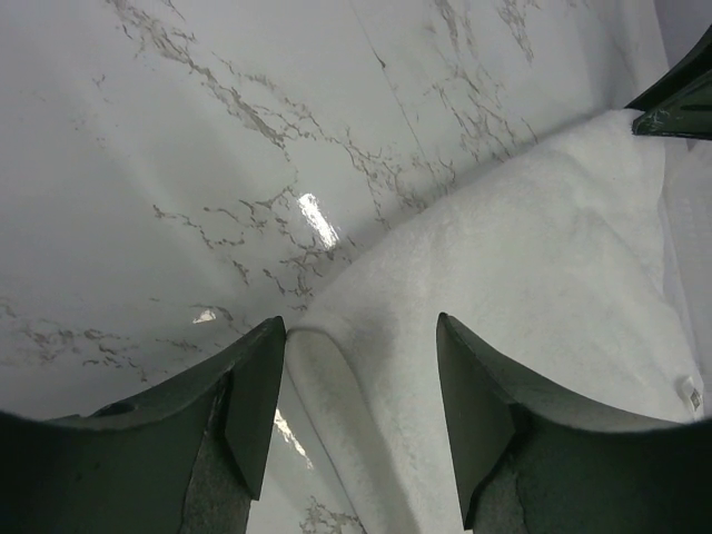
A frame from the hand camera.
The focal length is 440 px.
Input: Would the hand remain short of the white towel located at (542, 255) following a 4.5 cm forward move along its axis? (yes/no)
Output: Yes
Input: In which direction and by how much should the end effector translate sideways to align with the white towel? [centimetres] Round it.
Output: 11 cm right
